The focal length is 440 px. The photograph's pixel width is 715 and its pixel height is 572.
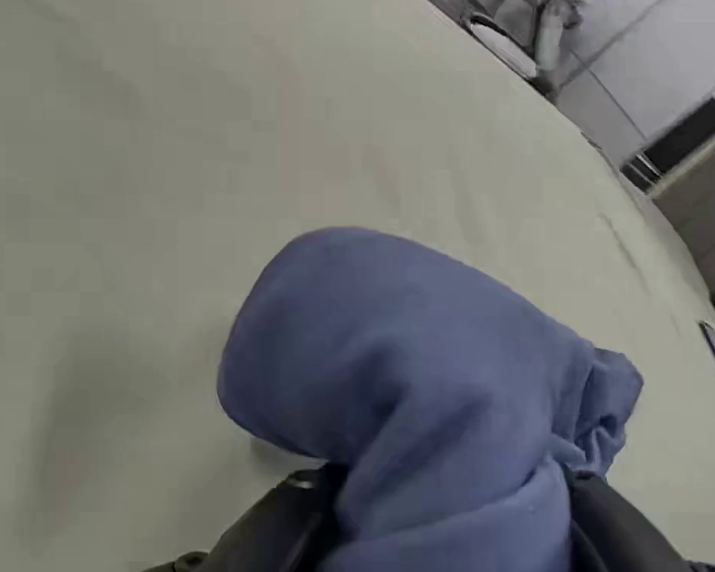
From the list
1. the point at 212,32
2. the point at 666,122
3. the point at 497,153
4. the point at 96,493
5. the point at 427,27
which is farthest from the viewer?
the point at 666,122

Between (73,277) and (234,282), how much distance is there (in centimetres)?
6.4

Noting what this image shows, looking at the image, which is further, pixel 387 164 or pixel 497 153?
pixel 497 153

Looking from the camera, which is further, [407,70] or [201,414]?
[407,70]

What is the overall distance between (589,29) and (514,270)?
3.862 m

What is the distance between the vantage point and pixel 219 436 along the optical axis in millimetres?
137

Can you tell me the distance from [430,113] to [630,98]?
3161 mm

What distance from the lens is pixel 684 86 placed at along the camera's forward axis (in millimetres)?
2218

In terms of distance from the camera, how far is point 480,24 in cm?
224.4

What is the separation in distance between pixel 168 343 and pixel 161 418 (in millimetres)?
27

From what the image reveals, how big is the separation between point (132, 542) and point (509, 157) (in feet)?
1.673

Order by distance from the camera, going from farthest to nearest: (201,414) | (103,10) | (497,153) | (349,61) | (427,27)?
(427,27) → (497,153) → (349,61) → (103,10) → (201,414)

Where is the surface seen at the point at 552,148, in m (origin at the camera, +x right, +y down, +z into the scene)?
(0.341, -0.248, 0.692)

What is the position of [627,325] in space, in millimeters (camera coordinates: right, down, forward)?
(299, 48, 421)

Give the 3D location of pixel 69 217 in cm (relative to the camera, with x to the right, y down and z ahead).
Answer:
(-11.1, -2.4, 14.5)

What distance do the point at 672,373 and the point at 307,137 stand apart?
1.647 feet

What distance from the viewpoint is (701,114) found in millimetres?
3398

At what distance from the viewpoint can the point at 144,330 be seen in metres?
0.142

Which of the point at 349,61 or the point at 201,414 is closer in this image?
the point at 201,414

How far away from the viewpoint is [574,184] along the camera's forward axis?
633 millimetres

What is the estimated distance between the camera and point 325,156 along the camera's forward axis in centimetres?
26.2

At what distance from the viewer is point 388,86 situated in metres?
0.390

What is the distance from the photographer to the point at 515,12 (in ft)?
12.143
